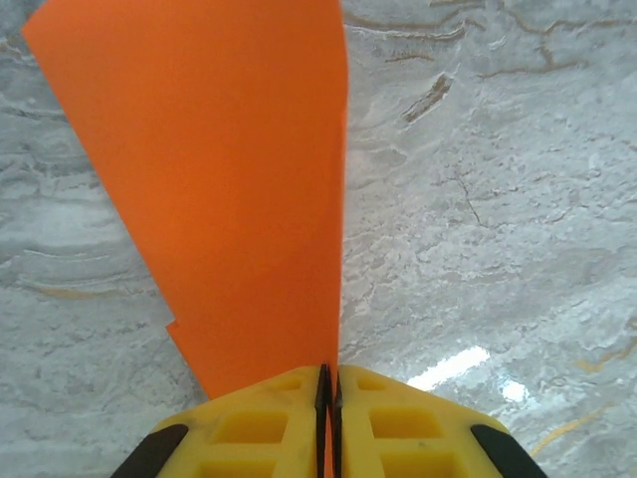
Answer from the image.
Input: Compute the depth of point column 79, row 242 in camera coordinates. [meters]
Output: Point column 79, row 242 sits about 0.121 m away.
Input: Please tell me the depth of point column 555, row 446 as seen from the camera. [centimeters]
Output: 14.1 cm.
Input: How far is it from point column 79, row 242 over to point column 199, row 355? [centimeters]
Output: Somewhere around 5.2 cm.
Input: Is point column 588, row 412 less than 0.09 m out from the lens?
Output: No.
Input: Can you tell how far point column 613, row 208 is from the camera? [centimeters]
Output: Depth: 15.0 cm.
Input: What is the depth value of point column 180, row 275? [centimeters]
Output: 12.4 cm or so.
